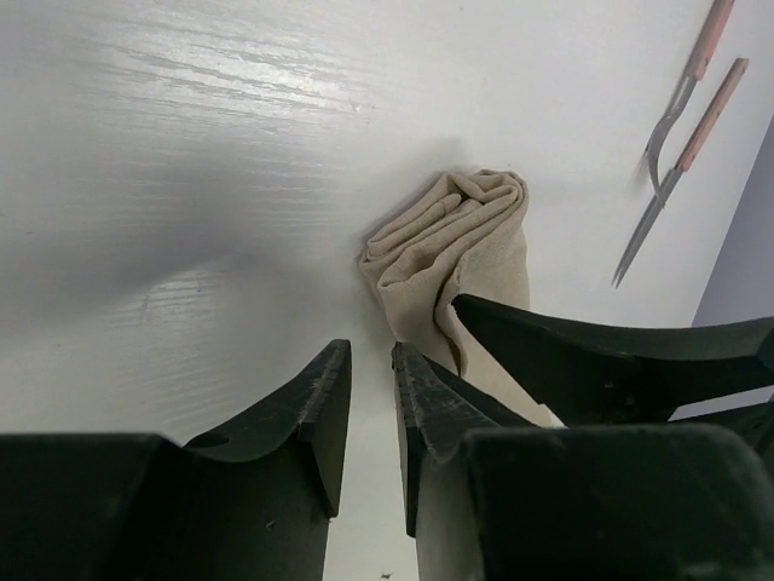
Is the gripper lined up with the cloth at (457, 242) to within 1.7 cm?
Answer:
No
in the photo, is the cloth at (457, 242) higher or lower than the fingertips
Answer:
Higher
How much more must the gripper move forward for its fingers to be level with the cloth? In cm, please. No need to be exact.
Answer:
6
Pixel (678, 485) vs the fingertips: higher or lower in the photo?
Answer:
Lower
